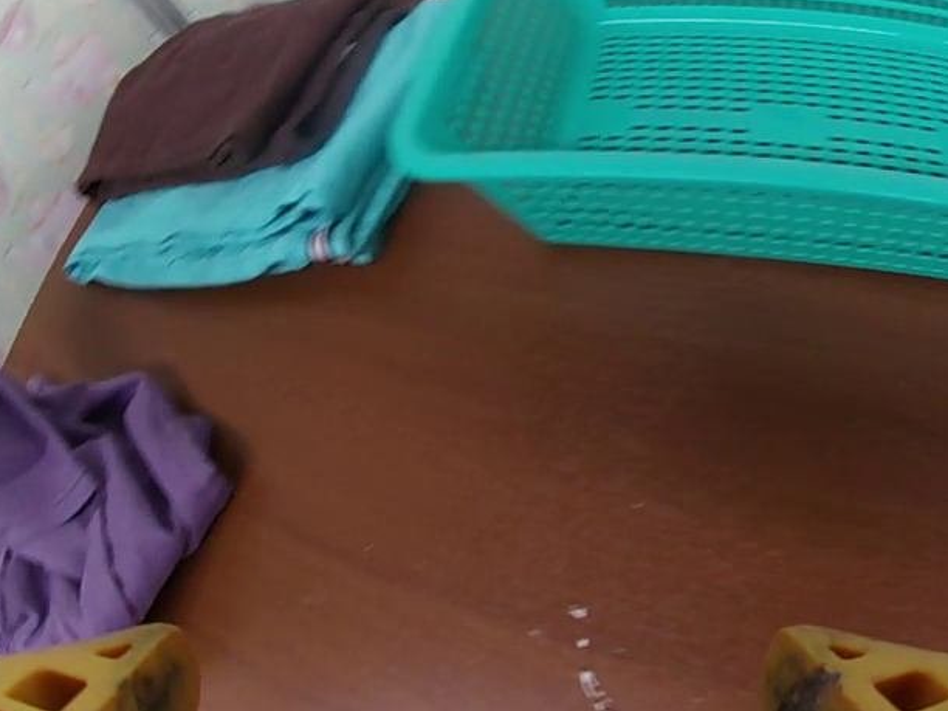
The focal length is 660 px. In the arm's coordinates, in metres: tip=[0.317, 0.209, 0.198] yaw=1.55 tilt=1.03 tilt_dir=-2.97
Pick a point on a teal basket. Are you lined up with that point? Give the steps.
Teal basket: at (731, 67)
Spot straight below the gripper: (645, 664)
Offset right in the image ~ 0.098 m
Offset up in the image ~ 0.327 m
Image right, in the arm's axes = (cos(yaw), sin(yaw)) = (cos(1.55), sin(1.55)) = (0.021, 1.000)
Image up, in the arm's axes = (-sin(yaw), cos(yaw)) = (-1.000, 0.021)
Move = offset right * image right + offset up * image up = 0.098 * (0.021, 1.000) + 0.327 * (-1.000, 0.021) = (-0.325, 0.105) m
New position = tip + move = (0.317, 0.209) + (-0.325, 0.105) = (-0.008, 0.314) m
Length of the move = sqrt((-0.325)**2 + 0.105**2) = 0.342 m
Lined up (within 0.02 m)? 0.342 >= 0.02, so no
